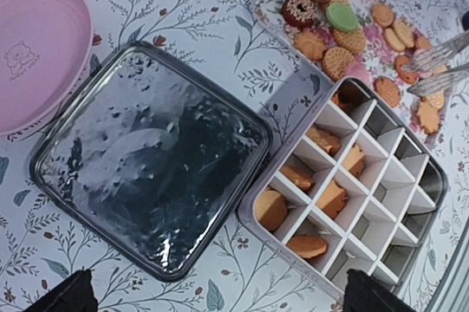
How far must I translate sideways so my jaws align with the lid at <150, 156>? 6.6 cm to the left, approximately.
Identify whether the green cookie at <341, 16> is left or right of the gripper in the image. My answer: right.
As seen by the hand camera, should the hand move up or down to line up on the green cookie at <341, 16>? Nudge it up.
